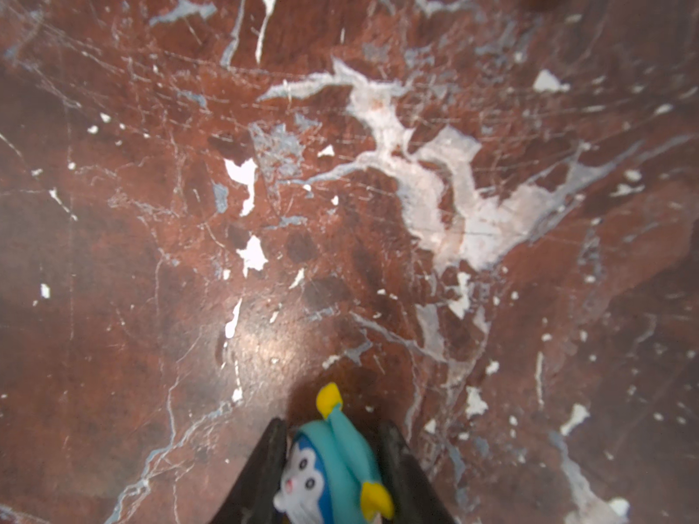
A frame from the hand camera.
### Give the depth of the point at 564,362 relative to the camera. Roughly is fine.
9 cm

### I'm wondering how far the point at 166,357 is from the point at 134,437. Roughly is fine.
3 cm

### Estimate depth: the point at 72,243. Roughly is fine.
10 cm

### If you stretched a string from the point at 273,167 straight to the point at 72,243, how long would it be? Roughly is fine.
8 cm

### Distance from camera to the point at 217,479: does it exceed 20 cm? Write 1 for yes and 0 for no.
0

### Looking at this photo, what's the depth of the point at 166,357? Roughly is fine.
10 cm

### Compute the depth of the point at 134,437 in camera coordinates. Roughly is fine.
11 cm

